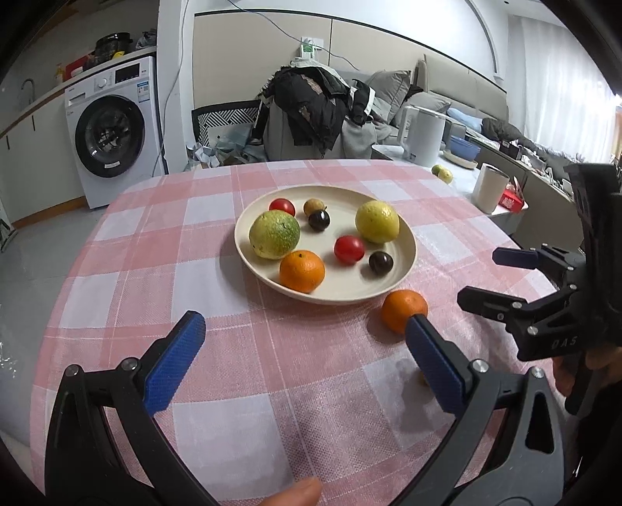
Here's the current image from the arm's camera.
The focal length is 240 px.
(1) is the orange at (x=301, y=271) more than 3 inches across
Format: JSON
Solution: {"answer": false}
(2) Tell me whether the small brown-yellow fruit at (x=314, y=204) has to head closer to the camera or farther from the camera to reach the orange at (x=301, y=271). Format: JSON
Solution: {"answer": "closer"}
(3) what's the camera-frame offset from the orange at (x=301, y=271) to the white kettle at (x=422, y=144) (left/right, up/down, forward/back)? Answer in inches. A rough figure will do. Use signs: + is right and down and forward. Format: JSON
Solution: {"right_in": 17, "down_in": -15, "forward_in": 22}
